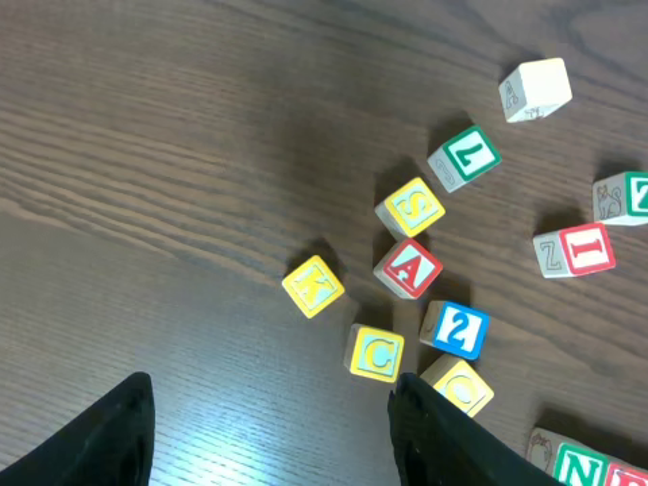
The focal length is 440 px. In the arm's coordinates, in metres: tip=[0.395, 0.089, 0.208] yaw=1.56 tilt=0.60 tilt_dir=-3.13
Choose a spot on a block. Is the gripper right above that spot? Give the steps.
Block: pixel (536, 93)
Where the gripper would land: (270, 335)
Offset right in the image ≈ 0.176 m
Offset up in the image ≈ 0.162 m
Image right, in the arm's axes = (cos(yaw), sin(yaw)) = (cos(1.56), sin(1.56)) = (0.011, 1.000)
Image up, in the arm's axes = (-sin(yaw), cos(yaw)) = (-1.000, 0.011)
Move = offset right × image right + offset up × image up = 0.176 × (0.011, 1.000) + 0.162 × (-1.000, 0.011) = (-0.160, 0.178) m
Goal = tip + move = (0.395, 0.089) + (-0.160, 0.178) = (0.235, 0.267) m
Distance to move = √((-0.160)² + 0.178²) = 0.239 m
Lined up (within 0.02 m)? 0.239 ≥ 0.02, so no
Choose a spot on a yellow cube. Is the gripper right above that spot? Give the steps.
Yellow cube: pixel (374, 346)
Where the gripper would land: (270, 335)
Offset right in the image ≈ 0.066 m
Offset up in the image ≈ -0.003 m
Image right, in the arm's axes = (cos(yaw), sin(yaw)) = (cos(1.56), sin(1.56)) = (0.011, 1.000)
Image up, in the arm's axes = (-sin(yaw), cos(yaw)) = (-1.000, 0.011)
Move = offset right × image right + offset up × image up = 0.066 × (0.011, 1.000) + (-0.003) × (-1.000, 0.011) = (0.004, 0.066) m
Goal = tip + move = (0.395, 0.089) + (0.004, 0.066) = (0.399, 0.155) m
Distance to move = √(0.004² + 0.066²) = 0.066 m
Lined up (within 0.02 m)? 0.066 ≥ 0.02, so no
